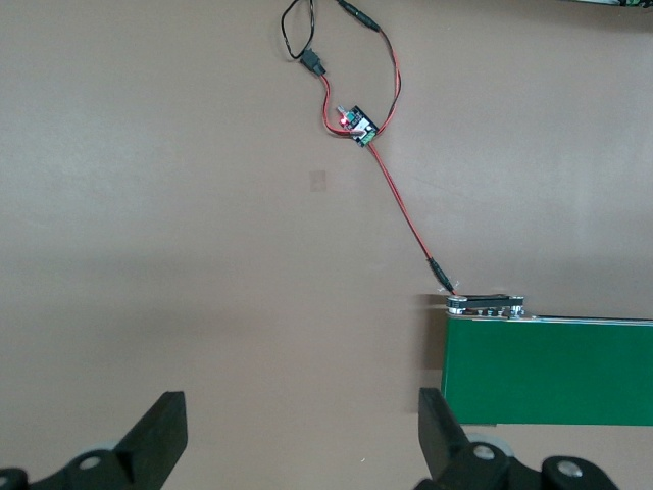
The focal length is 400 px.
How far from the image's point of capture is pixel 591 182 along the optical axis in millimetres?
593

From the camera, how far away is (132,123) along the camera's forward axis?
1.788 feet

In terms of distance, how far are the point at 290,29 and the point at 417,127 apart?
0.736ft

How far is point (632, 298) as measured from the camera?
2.024 feet

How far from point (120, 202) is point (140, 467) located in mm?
518

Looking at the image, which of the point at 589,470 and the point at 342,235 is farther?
the point at 342,235

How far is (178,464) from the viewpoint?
0.60 m

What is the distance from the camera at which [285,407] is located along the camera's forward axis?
60.2 cm

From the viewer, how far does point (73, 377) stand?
0.58 metres

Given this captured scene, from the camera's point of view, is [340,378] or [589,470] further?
[340,378]

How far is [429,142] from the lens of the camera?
57.3cm

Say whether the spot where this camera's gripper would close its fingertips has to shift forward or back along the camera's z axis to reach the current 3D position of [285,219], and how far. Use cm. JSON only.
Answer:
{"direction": "forward", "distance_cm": 40.8}

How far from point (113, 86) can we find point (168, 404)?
544mm

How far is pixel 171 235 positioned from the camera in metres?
0.56

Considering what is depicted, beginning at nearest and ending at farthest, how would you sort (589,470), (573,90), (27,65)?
(589,470)
(27,65)
(573,90)

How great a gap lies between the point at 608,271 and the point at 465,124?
1.057ft

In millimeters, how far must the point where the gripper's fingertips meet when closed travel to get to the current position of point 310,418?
484

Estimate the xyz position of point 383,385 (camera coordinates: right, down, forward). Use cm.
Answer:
(8.2, 20.9, 60.8)

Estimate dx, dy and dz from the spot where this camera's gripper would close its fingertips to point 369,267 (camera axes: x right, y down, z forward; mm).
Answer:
(70, -35, 423)

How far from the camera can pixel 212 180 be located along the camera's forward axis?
1.837 ft

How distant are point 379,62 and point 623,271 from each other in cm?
49.3

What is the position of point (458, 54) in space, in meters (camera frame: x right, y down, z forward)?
(0.184, -0.279, 0.562)

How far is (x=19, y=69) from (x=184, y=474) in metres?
0.62

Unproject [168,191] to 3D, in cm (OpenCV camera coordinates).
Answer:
(-22.8, -8.2, 55.8)

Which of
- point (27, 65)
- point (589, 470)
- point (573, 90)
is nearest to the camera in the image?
point (589, 470)

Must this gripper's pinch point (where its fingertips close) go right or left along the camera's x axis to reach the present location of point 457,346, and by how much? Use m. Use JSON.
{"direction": "right", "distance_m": 0.185}

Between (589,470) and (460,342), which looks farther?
(460,342)
